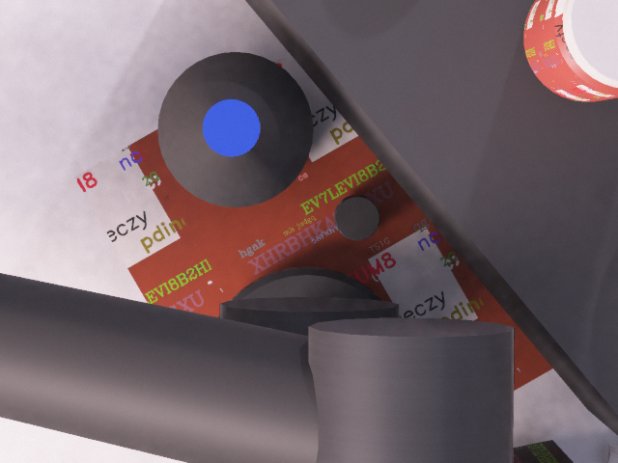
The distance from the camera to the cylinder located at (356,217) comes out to 1.3 meters.
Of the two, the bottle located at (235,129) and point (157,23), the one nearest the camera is the bottle located at (235,129).
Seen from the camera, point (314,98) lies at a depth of 1.3 meters.
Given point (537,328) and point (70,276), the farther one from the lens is point (70,276).
